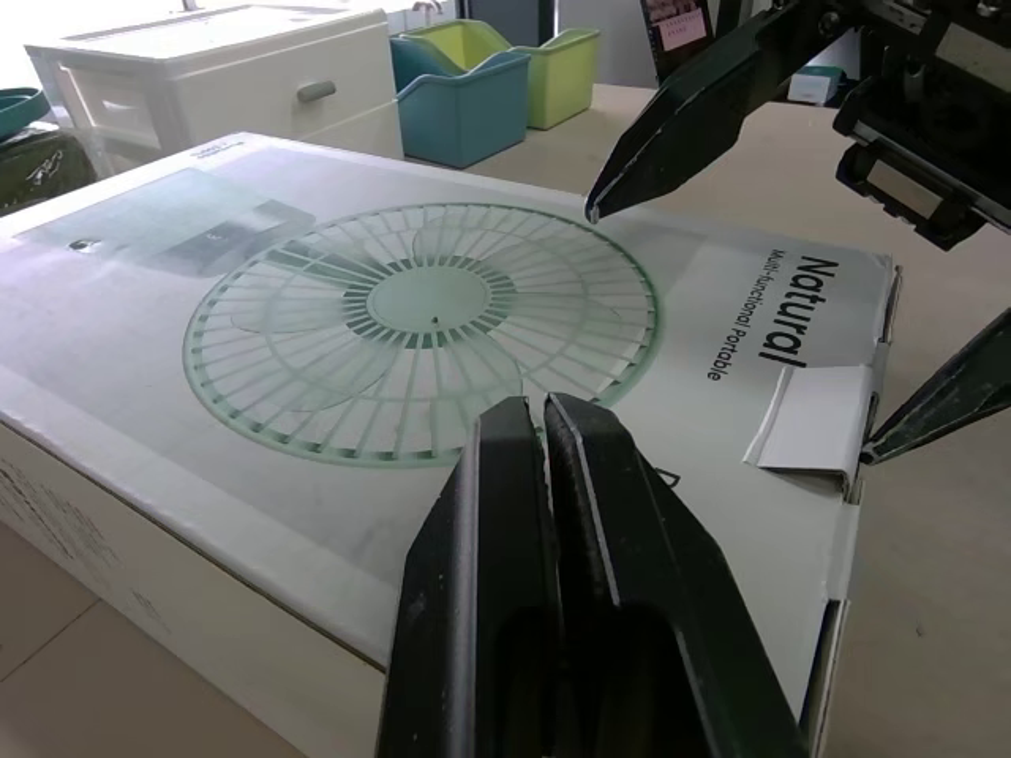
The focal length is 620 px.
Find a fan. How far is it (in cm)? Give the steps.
Pixel: (356, 346)
Endpoints: (187, 334), (654, 334)
Apparent size = 654 - 187 = 467 px
Real size: about 10.4 cm
Depth = focal length * real size / apparent size = 620 * 10.4 / 467 = 13.8 cm
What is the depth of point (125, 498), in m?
0.102
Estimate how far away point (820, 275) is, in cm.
15.2
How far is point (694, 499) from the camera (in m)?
0.098
